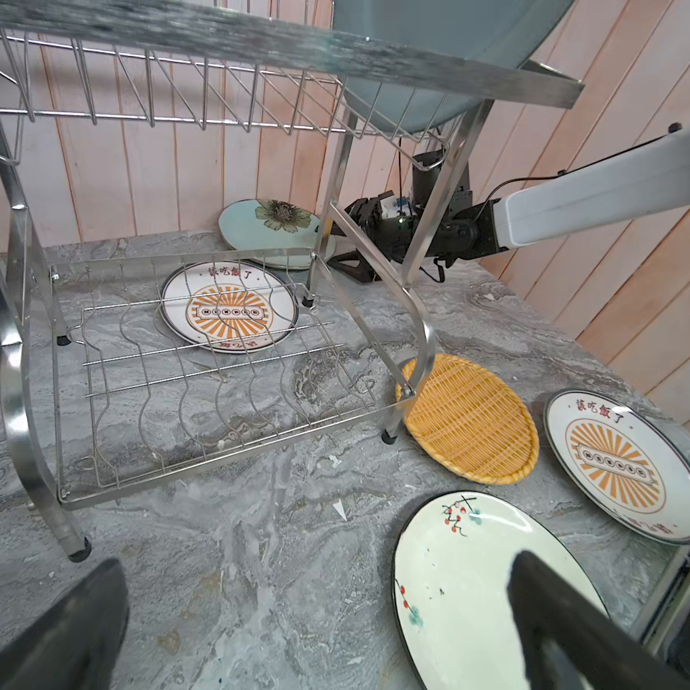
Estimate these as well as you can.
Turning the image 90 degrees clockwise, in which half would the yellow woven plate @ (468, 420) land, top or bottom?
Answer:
bottom
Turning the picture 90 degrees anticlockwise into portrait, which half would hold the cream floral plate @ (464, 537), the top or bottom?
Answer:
top
